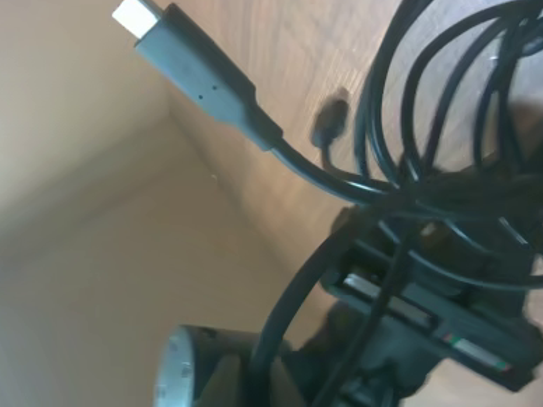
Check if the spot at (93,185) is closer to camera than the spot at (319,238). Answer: no
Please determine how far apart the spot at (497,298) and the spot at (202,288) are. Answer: Somewhere around 80.9 cm.
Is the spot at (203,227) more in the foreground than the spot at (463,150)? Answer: no
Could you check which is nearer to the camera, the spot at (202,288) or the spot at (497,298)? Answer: That's the spot at (497,298).
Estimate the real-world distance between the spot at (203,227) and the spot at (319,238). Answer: ~39.0 cm
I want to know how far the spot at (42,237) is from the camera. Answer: 95.4 cm.
